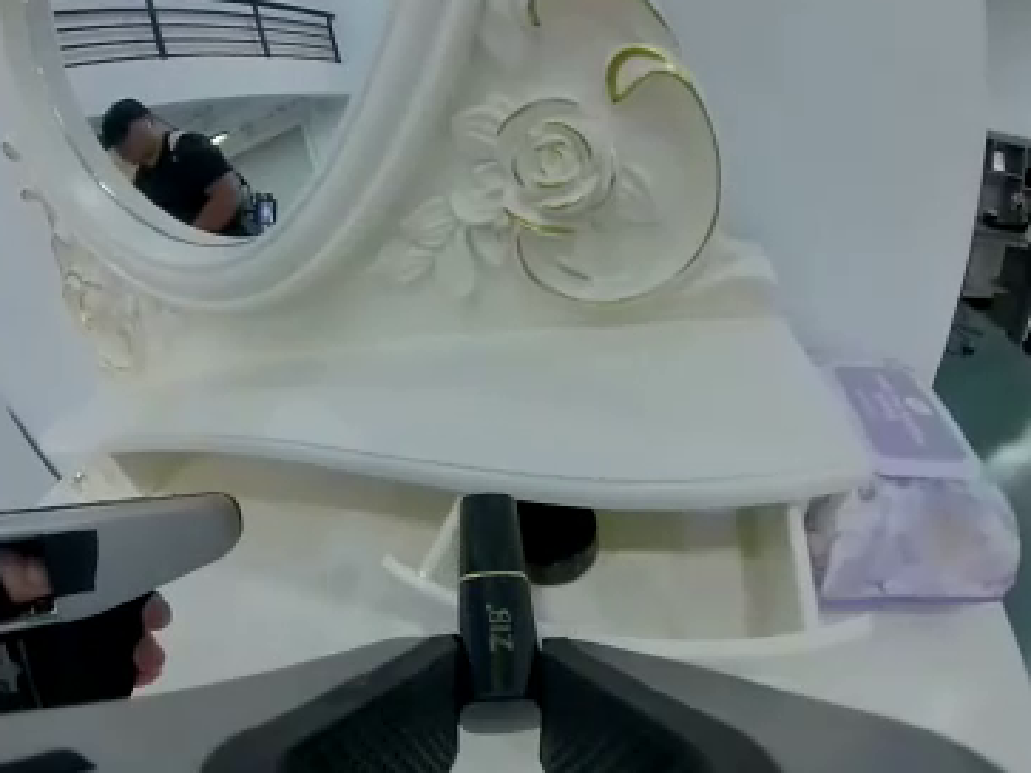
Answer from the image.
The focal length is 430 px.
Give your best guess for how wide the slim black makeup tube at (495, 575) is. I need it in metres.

0.020

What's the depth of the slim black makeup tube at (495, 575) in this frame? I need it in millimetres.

116

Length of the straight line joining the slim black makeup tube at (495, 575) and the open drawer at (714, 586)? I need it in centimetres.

12.8

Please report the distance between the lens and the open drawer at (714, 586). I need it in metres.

0.185

